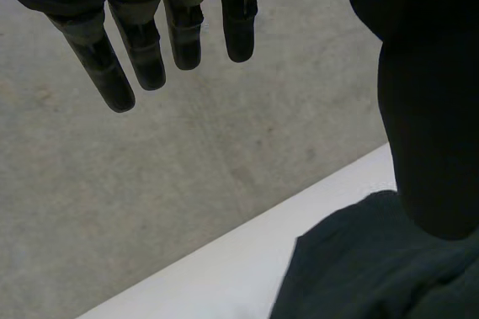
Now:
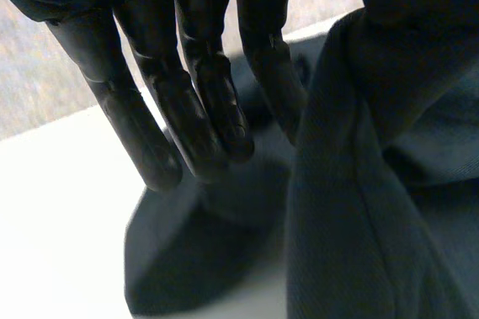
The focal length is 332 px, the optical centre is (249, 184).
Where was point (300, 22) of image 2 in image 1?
[331, 166]
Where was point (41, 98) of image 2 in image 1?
[114, 270]
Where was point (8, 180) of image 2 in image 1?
out of view
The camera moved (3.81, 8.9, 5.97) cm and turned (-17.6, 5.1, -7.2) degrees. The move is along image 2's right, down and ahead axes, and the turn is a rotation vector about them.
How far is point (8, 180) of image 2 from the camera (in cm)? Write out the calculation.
Same point in image 1: out of view, so can't triangulate
Depth ≈ 46.7 cm
